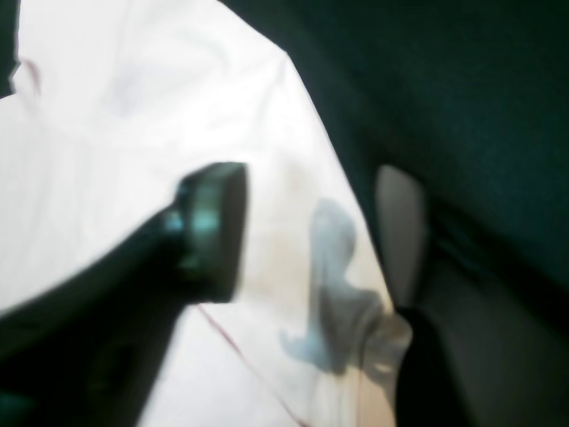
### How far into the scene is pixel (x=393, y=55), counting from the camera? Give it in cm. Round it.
17 centimeters.

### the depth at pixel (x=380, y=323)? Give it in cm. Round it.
19 centimeters.

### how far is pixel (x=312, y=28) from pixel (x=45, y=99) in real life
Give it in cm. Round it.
21 centimeters.

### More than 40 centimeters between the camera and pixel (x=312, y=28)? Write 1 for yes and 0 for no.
0

